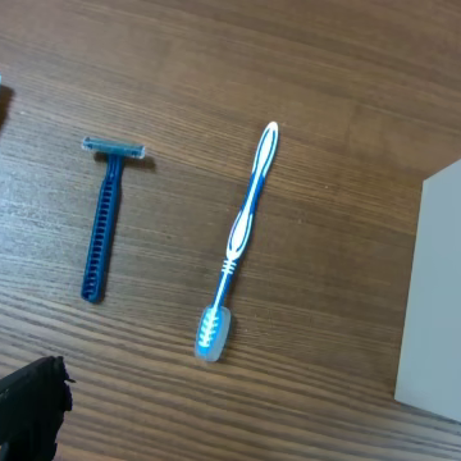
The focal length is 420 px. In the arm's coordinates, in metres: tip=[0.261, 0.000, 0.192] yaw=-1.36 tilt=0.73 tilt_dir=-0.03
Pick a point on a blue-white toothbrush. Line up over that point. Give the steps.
Blue-white toothbrush: pixel (214, 322)
Going straight down, the gripper lands at: (207, 350)
Gap right in the picture ≈ 0.004 m
Gap up in the picture ≈ 0.019 m
Picture right, in the arm's axes = (cos(yaw), sin(yaw)) = (cos(-1.36), sin(-1.36)) = (0.209, -0.978)
Picture up, in the arm's axes = (-sin(yaw), cos(yaw)) = (0.978, 0.209)
Move = gap right × picture right + gap up × picture up = 0.004 × (0.209, -0.978) + 0.019 × (0.978, 0.209) = (0.019, 0.000) m
Target = tip + move = (0.261, 0.000) + (0.019, 0.000) = (0.280, 0.000) m
Distance to move = √(0.019² + 0.000²) = 0.019 m
Lined up before moving (within 0.02 m)? 0.019 < 0.02, so yes
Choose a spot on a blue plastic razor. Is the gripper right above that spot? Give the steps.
Blue plastic razor: pixel (118, 151)
Going straight down, the gripper lands at: (207, 350)
Gap right in the picture ≈ -0.067 m
Gap up in the picture ≈ 0.134 m
Picture right, in the arm's axes = (cos(yaw), sin(yaw)) = (cos(-1.36), sin(-1.36)) = (0.209, -0.978)
Picture up, in the arm's axes = (-sin(yaw), cos(yaw)) = (0.978, 0.209)
Move = gap right × picture right + gap up × picture up = -0.067 × (0.209, -0.978) + 0.134 × (0.978, 0.209) = (0.117, 0.094) m
Target = tip + move = (0.261, 0.000) + (0.117, 0.094) = (0.378, 0.094) m
Distance to move = √(0.117² + 0.094²) = 0.150 m
Lined up (within 0.02 m)? 0.150 ≥ 0.02, so no
